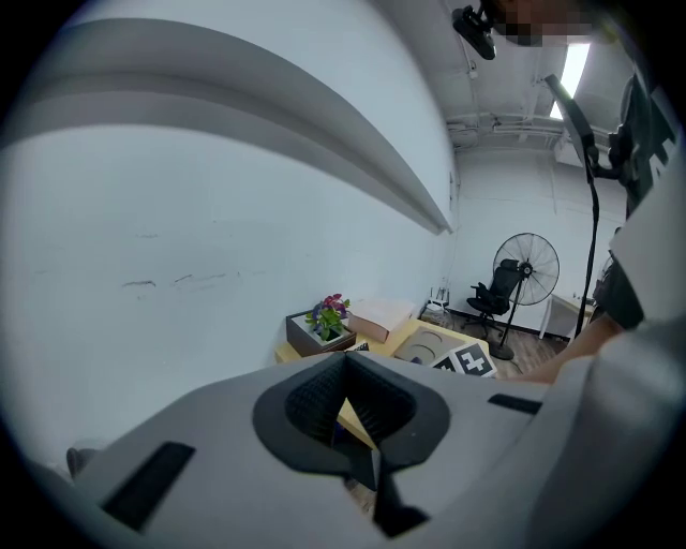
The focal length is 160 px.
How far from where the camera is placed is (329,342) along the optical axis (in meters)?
0.395

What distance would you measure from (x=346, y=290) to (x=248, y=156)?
599mm

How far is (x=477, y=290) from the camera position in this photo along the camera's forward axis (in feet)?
7.002

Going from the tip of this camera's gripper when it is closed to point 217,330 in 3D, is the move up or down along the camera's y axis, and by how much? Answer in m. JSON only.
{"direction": "down", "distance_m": 0.094}

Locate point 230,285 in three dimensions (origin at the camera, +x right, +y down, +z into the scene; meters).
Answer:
(-0.283, 0.031, 0.358)

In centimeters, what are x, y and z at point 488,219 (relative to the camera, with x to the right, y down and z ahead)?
(240.9, -90.6, 209.5)

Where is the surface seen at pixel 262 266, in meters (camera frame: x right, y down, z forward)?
(-0.223, -0.019, 0.415)

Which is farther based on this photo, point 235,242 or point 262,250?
point 262,250

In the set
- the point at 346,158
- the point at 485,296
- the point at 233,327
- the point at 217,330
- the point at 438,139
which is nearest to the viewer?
the point at 217,330

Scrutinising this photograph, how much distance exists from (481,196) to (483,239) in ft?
2.476

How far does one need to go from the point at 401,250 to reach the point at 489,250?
2.241 metres

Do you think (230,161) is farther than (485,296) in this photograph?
No

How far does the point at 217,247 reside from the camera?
32.0cm

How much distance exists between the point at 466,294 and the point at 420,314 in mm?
1193

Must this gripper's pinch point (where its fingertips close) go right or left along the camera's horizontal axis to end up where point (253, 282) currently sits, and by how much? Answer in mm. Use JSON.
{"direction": "left", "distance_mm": 251}

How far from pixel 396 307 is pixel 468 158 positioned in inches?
132.71

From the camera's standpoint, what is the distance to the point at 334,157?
0.527m

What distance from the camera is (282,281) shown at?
47.1 centimetres

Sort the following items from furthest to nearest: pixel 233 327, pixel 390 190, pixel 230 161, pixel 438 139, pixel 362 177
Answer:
pixel 438 139 > pixel 390 190 > pixel 362 177 > pixel 233 327 > pixel 230 161

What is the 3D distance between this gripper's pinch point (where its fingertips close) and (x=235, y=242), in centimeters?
38.8

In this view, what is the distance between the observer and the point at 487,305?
191.6 centimetres

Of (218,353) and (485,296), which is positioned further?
(485,296)

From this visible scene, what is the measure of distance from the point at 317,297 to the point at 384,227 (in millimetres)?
558

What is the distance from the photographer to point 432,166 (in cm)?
99.7

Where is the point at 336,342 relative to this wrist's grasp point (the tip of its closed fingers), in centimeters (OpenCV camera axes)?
(-2.7, 12.2, 28.3)

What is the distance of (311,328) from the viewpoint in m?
0.447

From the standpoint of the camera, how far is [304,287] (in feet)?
1.770
